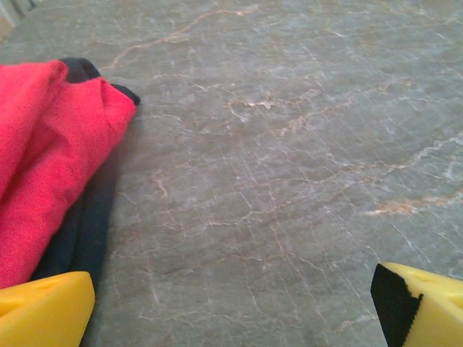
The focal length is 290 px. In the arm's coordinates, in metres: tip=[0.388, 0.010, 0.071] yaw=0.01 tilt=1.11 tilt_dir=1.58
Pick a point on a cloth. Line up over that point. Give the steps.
Cloth: pixel (61, 126)
Where the gripper would land: (232, 317)
Gap right in the picture ≈ -0.088 m
Gap up in the picture ≈ 0.080 m
Picture right, in the arm's axes = (cos(yaw), sin(yaw)) = (cos(0.01), sin(0.01)) = (1.000, 0.010)
Picture up, in the arm's axes = (-sin(yaw), cos(yaw)) = (-0.010, 1.000)
Move = gap right × picture right + gap up × picture up = -0.088 × (1.000, 0.010) + 0.080 × (-0.010, 1.000) = (-0.089, 0.079) m
Goal = tip + move = (0.388, 0.010) + (-0.089, 0.079) = (0.299, 0.089) m
Length of the move = √((-0.089)² + 0.079²) = 0.119 m
Lined up before moving (within 0.02 m)? 0.119 ≥ 0.02, so no
